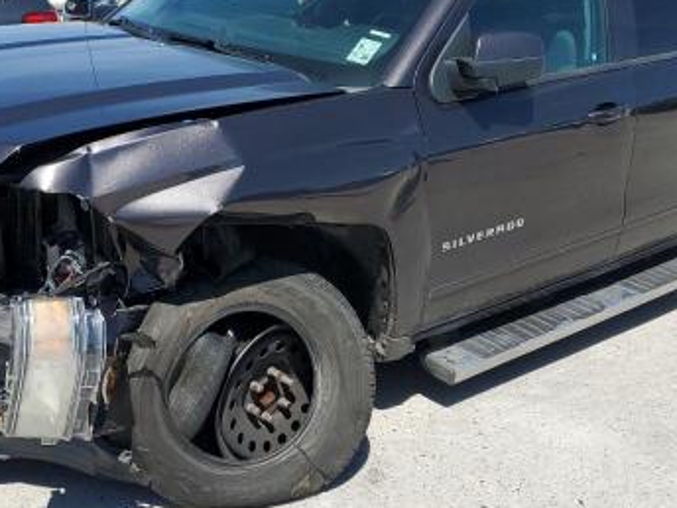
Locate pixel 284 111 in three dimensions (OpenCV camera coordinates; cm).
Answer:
(-16, -43, 322)

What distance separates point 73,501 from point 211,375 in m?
0.70

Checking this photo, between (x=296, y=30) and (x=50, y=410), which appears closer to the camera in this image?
(x=50, y=410)

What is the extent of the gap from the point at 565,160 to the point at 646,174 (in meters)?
0.65

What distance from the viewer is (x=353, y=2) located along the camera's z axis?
3928 millimetres

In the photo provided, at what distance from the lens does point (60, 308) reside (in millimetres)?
2805

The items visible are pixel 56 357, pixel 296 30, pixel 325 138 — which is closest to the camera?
pixel 56 357

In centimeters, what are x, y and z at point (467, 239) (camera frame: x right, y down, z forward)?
(46, -5, 382)

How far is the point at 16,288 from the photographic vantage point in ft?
10.2

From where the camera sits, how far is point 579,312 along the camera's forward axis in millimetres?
4468

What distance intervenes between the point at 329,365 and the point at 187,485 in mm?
583

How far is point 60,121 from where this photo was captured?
2864 millimetres

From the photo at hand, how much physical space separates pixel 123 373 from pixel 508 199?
1614mm

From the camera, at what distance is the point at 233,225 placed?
125 inches

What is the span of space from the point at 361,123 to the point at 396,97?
0.21 metres

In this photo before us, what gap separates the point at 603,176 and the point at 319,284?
60.3 inches

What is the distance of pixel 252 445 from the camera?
345 centimetres

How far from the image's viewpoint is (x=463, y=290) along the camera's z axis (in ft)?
12.8

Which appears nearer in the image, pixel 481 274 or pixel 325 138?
pixel 325 138

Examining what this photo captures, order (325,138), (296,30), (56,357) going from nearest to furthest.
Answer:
(56,357)
(325,138)
(296,30)

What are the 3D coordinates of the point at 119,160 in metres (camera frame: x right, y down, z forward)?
(-0.58, -0.25, 2.81)

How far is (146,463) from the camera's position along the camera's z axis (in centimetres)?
317

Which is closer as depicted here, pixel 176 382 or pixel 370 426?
pixel 176 382
